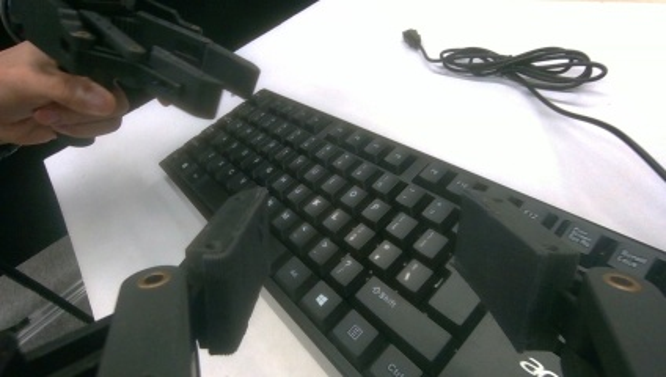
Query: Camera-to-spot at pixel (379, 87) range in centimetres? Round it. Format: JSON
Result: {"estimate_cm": 33}
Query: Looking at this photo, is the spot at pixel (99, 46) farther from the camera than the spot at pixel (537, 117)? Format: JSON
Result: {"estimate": false}
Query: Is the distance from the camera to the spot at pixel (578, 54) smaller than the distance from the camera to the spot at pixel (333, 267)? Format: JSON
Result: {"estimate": false}
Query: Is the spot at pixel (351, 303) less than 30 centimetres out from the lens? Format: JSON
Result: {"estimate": true}
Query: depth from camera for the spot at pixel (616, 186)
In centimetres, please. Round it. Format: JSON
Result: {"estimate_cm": 19}
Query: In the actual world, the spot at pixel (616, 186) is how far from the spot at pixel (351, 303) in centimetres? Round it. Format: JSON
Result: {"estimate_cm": 16}
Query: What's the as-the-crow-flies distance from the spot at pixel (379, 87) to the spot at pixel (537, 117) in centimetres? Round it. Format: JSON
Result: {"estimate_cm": 14}
